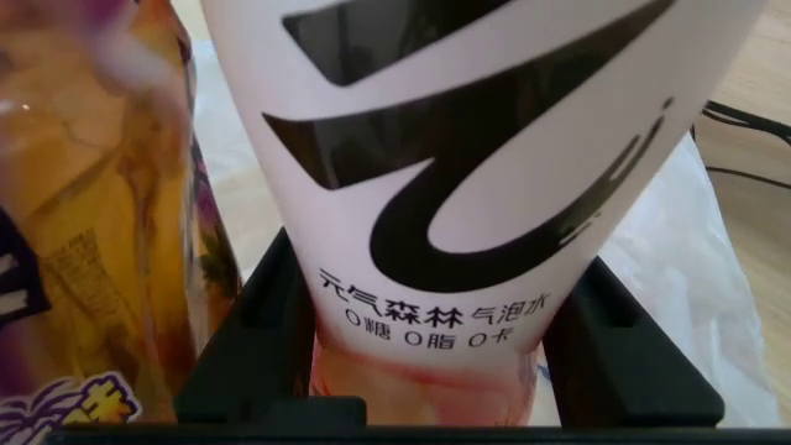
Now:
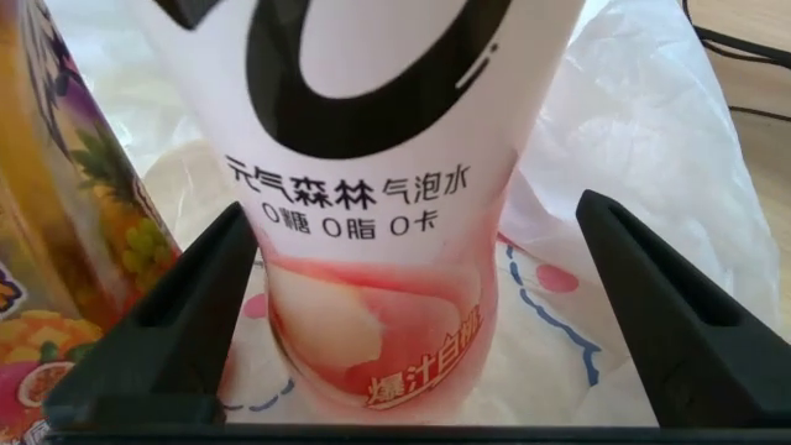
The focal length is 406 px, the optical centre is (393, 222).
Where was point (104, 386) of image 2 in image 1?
on the gripper
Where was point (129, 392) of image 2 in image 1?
on the gripper
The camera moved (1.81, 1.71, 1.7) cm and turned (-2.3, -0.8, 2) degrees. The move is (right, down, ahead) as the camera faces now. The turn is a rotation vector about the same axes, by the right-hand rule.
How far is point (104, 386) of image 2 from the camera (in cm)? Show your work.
Match in image 1: it moves with the camera, so can't triangulate
Estimated depth ≈ 6.1 cm
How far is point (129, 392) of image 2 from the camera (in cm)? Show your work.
Match in image 1: it moves with the camera, so can't triangulate
Estimated depth ≈ 6.1 cm
